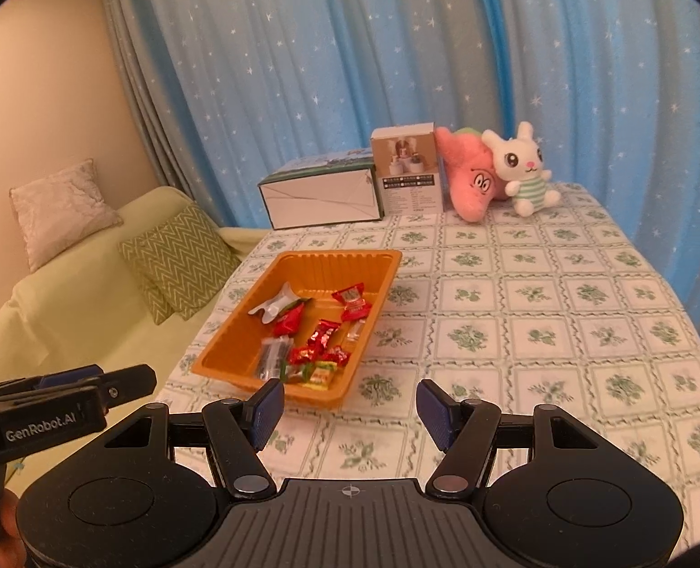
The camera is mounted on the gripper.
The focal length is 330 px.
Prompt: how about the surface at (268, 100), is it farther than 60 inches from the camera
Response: no

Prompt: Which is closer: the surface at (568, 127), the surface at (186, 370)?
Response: the surface at (186, 370)

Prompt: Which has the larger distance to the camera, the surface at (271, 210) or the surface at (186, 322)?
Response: the surface at (186, 322)

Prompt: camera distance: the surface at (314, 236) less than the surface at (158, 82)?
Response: yes

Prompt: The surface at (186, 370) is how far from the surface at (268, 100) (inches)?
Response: 38.5 inches

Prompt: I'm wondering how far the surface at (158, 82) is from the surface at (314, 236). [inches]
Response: 46.3 inches

